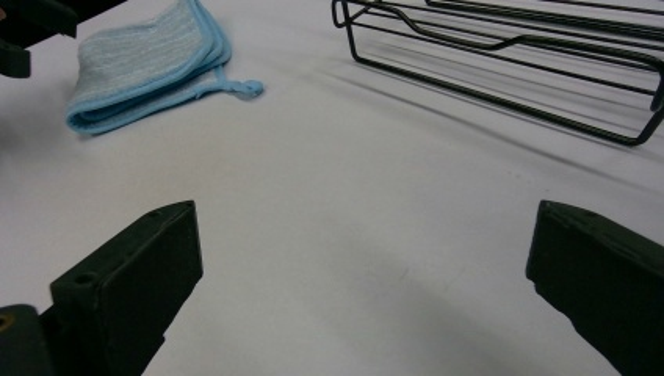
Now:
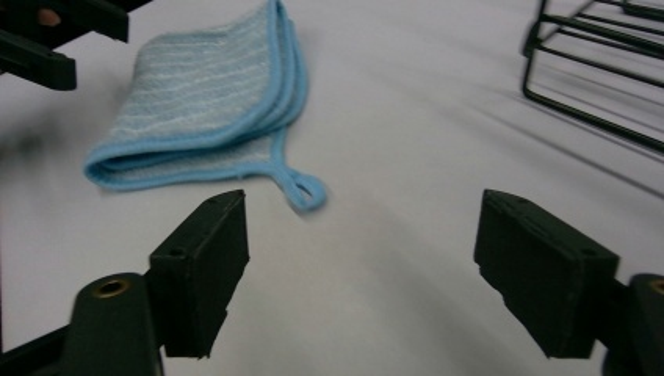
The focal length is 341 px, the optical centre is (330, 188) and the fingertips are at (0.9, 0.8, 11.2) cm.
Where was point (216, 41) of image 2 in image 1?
[148, 31]
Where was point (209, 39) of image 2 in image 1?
[141, 30]
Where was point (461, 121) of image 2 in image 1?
[311, 81]
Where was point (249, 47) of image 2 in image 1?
[179, 24]
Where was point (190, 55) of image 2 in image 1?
[127, 41]
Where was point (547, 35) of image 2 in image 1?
[357, 14]
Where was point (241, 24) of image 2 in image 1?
[166, 15]
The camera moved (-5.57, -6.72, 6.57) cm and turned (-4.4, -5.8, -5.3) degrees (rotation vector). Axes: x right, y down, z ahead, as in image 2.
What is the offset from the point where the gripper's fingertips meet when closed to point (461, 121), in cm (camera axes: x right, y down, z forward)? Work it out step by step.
Match in image 1: (311, 81)
Lens distortion: small
Without the rotation = (311, 81) rotated by (4.4, 5.8, 5.3) degrees = (357, 52)
Disparity in x = 357 - 461 = -104 px
Pixels from centre = 357 - 330 = 27 px
Depth = (focal length * move right - pixels from centre * move ahead) / disparity = (341 * (-5.57) - 27 * 6.57) / (-104) = (-1899.37 - 177.39) / (-104) = -2076.76 / (-104) = 20.0 cm
Right of the camera = (x - centre x) * depth / focal length = (461 - 330) * 20.0 / 341 = 7.7 cm
Down from the camera = (y - centre y) * depth / focal length = (121 - 188) * 20.0 / 341 = -3.9 cm
Offset = (right, down, depth) - fingertips = (7.7, -3.9, 20.0) - (0.9, 0.8, 11.2) = (6.8, -4.7, 8.8) cm
If I closed now, would that point be between the fingertips? no
